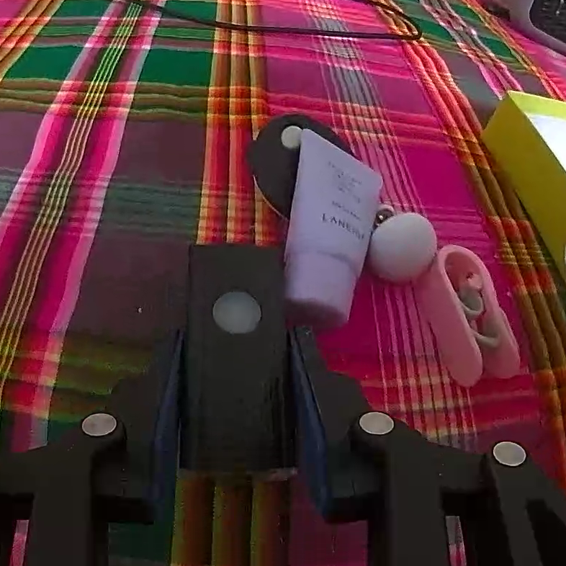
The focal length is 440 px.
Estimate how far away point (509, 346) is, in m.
0.121
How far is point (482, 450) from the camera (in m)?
0.114
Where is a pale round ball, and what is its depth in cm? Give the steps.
Location: (405, 243)
Edge pixels: (402, 212), (402, 283)
Size in pixels = 283 − 212 = 71 px
Physical size ≈ 2.4 cm
Distance from the camera = focal length × physical size ÷ size in pixels = 440 × 2.4 ÷ 71 = 14.9 cm
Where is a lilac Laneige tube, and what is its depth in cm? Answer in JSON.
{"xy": [330, 227], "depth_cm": 13.4}
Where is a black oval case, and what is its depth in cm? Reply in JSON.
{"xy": [276, 161], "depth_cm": 15.5}
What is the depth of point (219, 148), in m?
0.186
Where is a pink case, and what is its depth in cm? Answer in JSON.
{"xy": [479, 320], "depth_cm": 13.1}
